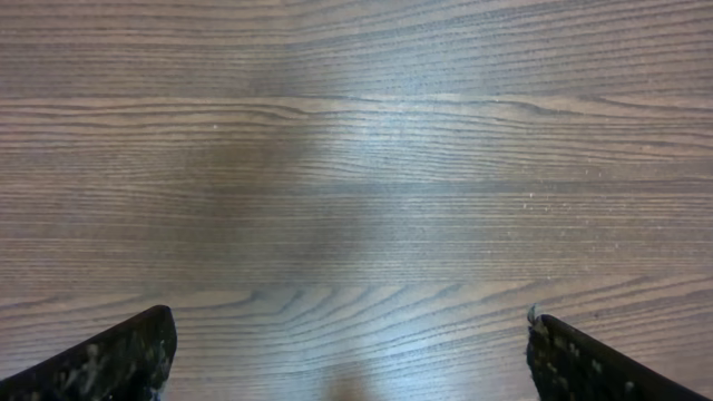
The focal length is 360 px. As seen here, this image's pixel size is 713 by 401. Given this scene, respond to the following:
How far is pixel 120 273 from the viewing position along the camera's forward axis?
0.303m

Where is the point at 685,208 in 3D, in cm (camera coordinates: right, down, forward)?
(30.0, 0.7, 32.8)

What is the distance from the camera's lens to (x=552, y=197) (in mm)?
318

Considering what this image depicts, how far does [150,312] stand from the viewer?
0.087 meters

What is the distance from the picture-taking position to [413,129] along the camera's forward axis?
300 millimetres

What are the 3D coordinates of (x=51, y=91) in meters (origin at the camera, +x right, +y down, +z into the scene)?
(-0.237, -0.085, 0.278)

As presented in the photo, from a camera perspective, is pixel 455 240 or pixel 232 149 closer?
pixel 232 149

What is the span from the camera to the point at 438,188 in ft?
1.016

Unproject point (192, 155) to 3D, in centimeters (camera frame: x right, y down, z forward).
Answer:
(-13.4, -3.7, 29.2)

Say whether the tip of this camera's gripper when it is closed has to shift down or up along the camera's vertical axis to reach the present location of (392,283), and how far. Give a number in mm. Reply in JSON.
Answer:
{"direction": "down", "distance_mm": 39}

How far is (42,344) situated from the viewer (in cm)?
30.8

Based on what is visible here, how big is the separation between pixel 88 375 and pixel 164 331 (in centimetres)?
2.5

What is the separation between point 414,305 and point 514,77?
0.213m

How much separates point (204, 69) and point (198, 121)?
0.134 ft

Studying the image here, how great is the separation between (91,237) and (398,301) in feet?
0.866

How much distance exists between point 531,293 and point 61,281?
410 millimetres

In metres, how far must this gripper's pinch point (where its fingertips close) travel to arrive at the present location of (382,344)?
0.254

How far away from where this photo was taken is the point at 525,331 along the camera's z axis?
1.105ft

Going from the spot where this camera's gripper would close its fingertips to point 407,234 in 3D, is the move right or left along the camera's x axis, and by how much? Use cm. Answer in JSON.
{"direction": "right", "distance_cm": 4.4}

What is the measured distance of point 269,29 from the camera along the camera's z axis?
0.281 m

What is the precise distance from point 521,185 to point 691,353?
9.80 inches

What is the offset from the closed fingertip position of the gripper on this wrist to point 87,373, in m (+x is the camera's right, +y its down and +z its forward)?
(-0.048, -0.002, -0.030)

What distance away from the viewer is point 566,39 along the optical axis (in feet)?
0.976

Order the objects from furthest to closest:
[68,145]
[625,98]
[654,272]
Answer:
1. [654,272]
2. [625,98]
3. [68,145]

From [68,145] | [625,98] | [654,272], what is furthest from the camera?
[654,272]

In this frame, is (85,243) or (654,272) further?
(654,272)
